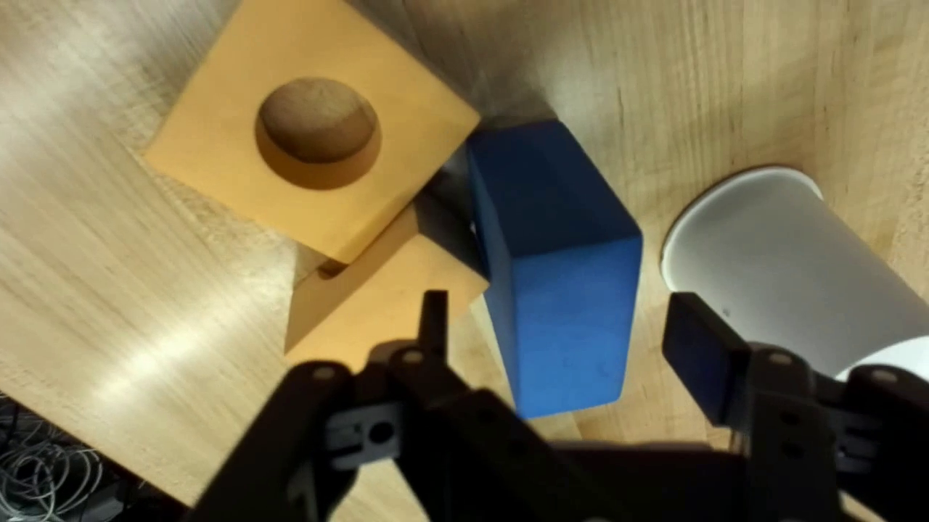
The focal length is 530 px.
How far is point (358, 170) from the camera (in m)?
0.183
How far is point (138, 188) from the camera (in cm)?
19.2
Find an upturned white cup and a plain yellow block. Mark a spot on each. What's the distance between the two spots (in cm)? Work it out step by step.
Upturned white cup: at (792, 276), depth ≈ 20.3 cm
Plain yellow block: at (395, 293), depth ≈ 19.3 cm
Difference across the image ≈ 15.0 cm
Depth difference = 20.3 - 19.3 = 1.0 cm
Straight-line distance = √(difference across the image² + depth difference²) = √(15.0² + 1.0²) = 15.0 cm
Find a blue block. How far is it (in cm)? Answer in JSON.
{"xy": [562, 268], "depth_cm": 15.1}
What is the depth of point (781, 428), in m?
0.090
